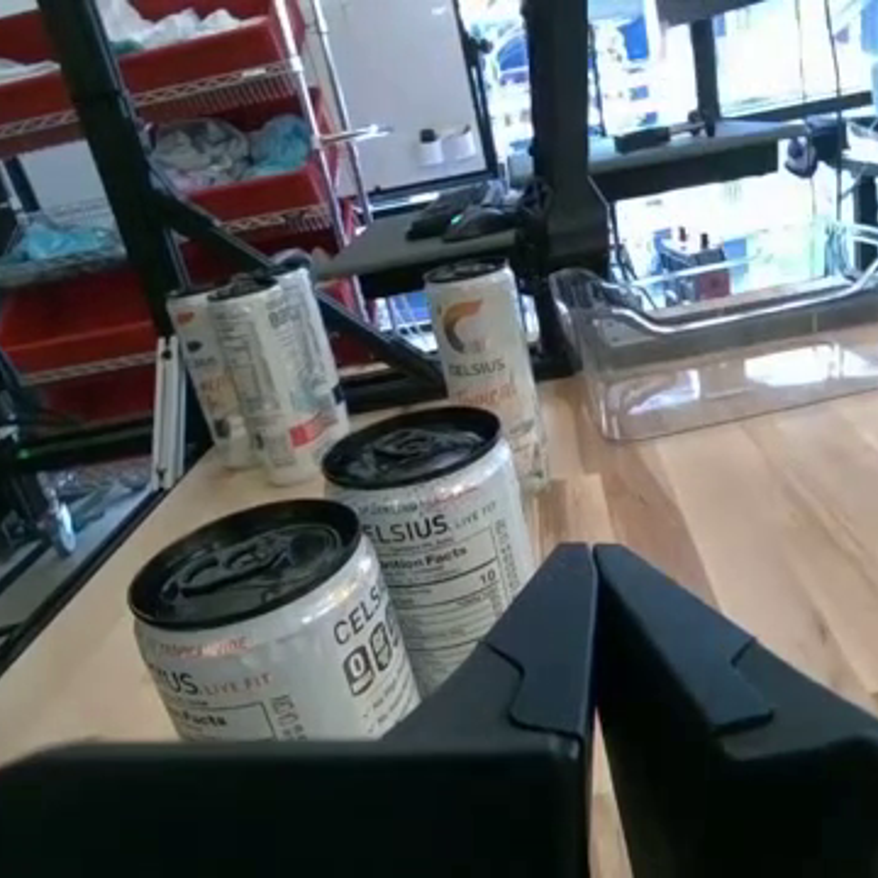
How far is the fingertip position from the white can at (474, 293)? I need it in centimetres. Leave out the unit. 38.5
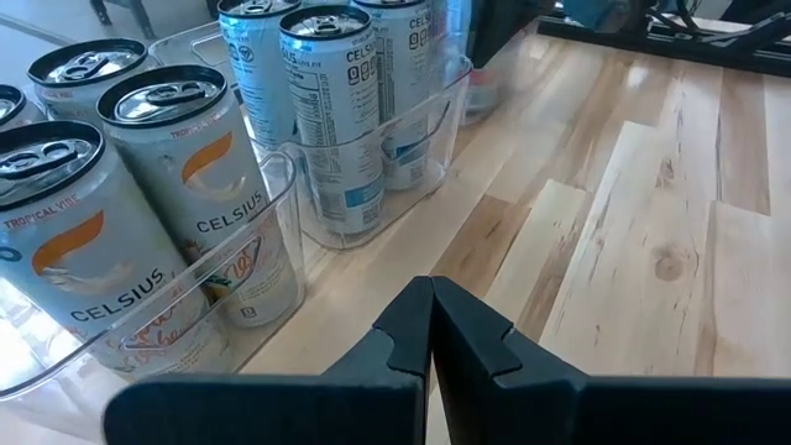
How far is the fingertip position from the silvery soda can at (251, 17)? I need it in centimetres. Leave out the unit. 21.3
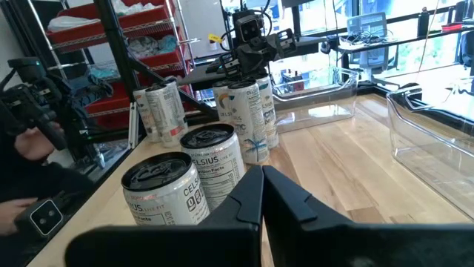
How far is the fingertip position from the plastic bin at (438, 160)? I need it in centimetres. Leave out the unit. 40.2
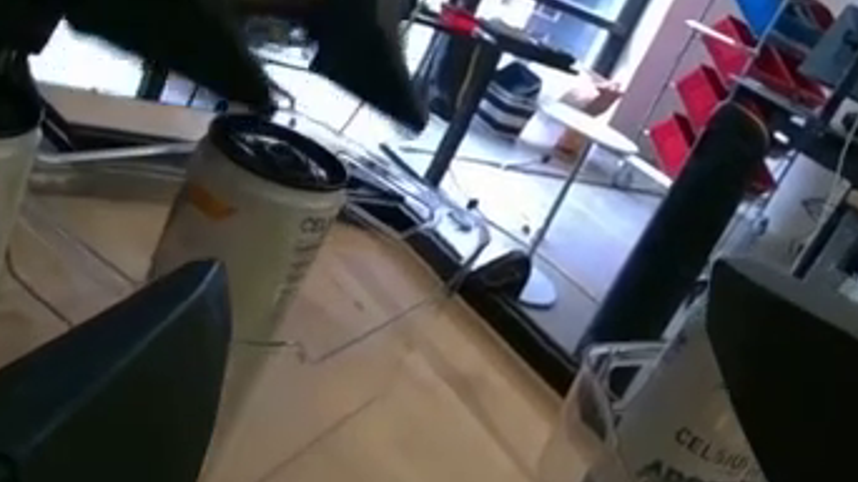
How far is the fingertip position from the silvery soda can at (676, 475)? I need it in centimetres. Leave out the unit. 29.8
